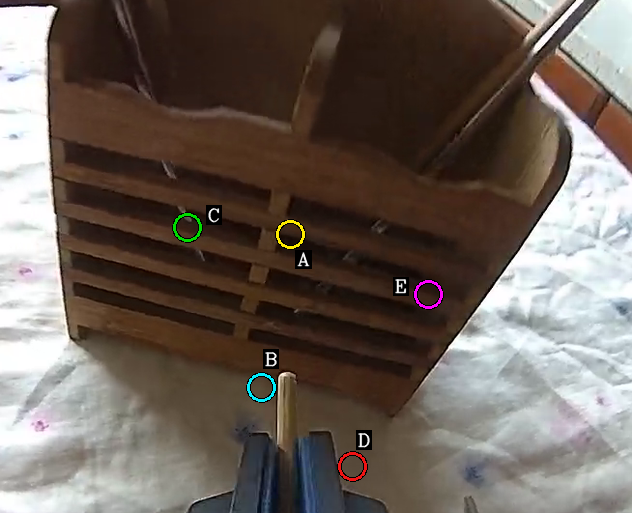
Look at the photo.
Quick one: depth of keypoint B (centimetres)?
23.1 centimeters
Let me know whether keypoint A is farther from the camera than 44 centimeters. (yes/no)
no
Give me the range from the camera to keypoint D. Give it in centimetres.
21.9 centimeters
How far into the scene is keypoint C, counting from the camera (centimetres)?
18.2 centimeters
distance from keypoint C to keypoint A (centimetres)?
3.2 centimeters
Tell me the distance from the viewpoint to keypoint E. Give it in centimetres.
19.1 centimeters
